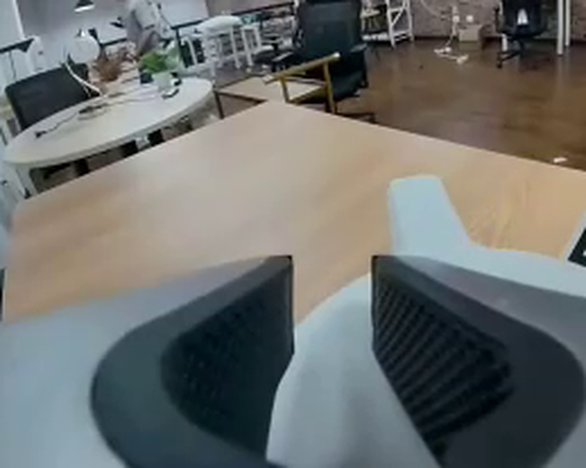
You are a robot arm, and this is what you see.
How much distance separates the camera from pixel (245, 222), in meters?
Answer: 0.586
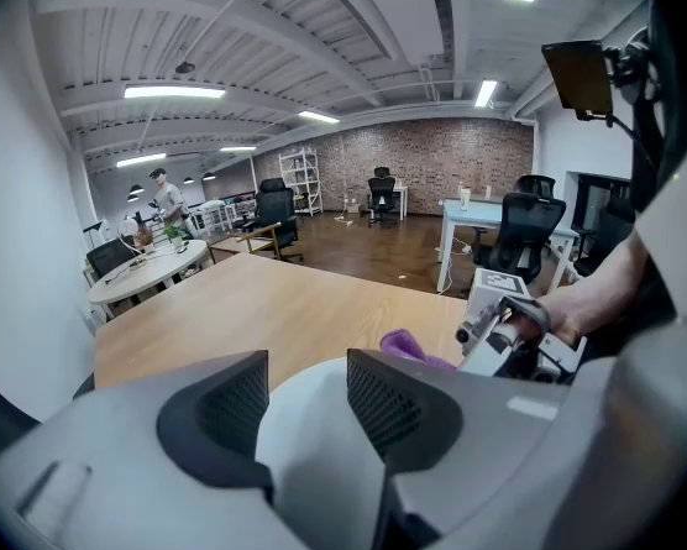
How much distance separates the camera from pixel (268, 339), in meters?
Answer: 0.425
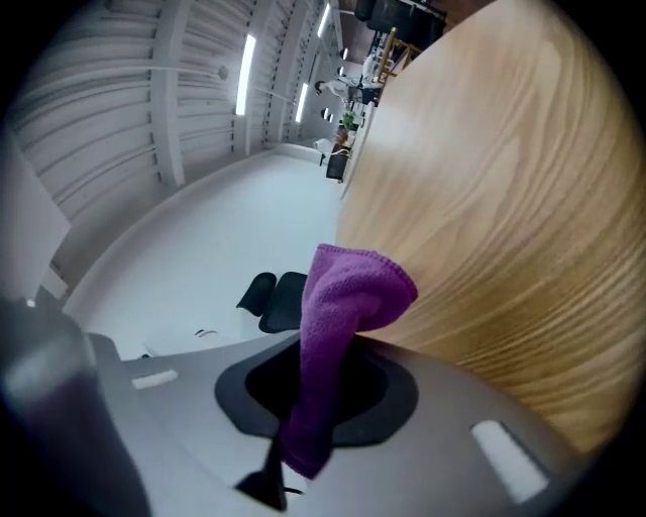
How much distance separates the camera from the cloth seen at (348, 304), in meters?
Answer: 0.074
